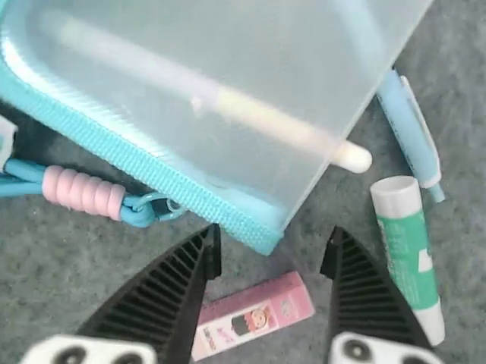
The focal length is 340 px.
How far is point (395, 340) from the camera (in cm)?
7.9
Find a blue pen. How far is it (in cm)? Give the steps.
Location: (410, 129)
Opposite edges: (386, 75), (441, 201)
Size in pixels = sqrt((441 - 386)^2 + (201 - 75)^2) = 137 px
Physical size: about 6.8 cm
Depth = focal length * physical size / size in pixels = 340 * 6.8 / 137 = 16.9 cm
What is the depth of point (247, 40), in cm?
14.1
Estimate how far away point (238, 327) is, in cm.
15.2
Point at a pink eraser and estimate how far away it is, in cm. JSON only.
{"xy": [254, 314], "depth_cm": 15.2}
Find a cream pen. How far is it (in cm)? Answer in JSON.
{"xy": [228, 106], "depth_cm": 14.5}
